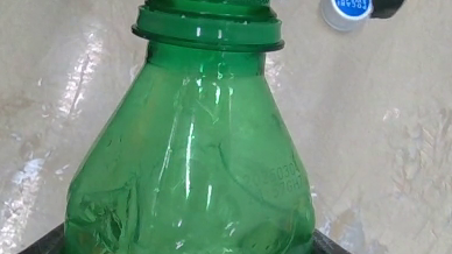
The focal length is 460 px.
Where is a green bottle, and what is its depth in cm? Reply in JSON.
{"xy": [190, 218], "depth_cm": 9.2}
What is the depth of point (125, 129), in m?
0.10
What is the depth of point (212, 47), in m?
0.09
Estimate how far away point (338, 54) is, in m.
0.31
